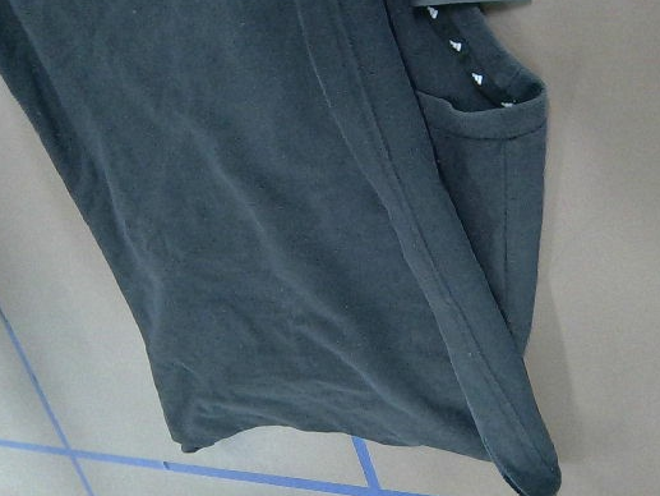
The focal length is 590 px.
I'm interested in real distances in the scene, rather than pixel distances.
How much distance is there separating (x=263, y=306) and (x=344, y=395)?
3.16 inches

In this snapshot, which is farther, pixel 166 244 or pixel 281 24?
pixel 166 244

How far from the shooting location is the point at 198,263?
1.377 ft

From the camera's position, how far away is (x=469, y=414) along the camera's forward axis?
350 mm

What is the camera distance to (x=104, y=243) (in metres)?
0.469

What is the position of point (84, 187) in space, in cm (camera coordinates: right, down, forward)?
(-18.5, -4.6, 45.5)

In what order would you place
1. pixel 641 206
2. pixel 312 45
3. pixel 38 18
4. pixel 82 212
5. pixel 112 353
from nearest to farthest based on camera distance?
pixel 641 206 → pixel 312 45 → pixel 38 18 → pixel 82 212 → pixel 112 353

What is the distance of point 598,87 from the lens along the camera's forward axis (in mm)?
255

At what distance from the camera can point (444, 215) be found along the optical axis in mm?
300

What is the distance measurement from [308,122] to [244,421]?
0.811 ft

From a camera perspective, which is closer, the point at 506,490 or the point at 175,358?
the point at 506,490

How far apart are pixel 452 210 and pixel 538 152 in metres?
0.052

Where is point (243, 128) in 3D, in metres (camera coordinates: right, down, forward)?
(-0.052, -0.072, 0.356)

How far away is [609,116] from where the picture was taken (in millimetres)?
257

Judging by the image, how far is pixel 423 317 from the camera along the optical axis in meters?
0.342

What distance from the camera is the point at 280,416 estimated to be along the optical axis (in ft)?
1.439

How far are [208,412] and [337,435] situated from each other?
109 millimetres

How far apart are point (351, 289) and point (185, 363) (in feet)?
0.574

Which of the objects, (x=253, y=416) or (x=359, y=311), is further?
(x=253, y=416)

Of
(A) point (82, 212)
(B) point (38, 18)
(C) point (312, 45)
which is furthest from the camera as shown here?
(A) point (82, 212)

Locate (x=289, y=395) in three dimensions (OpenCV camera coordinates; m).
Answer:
(-0.029, 0.104, 0.422)

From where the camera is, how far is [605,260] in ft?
0.928

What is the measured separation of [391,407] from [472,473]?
2.76 inches
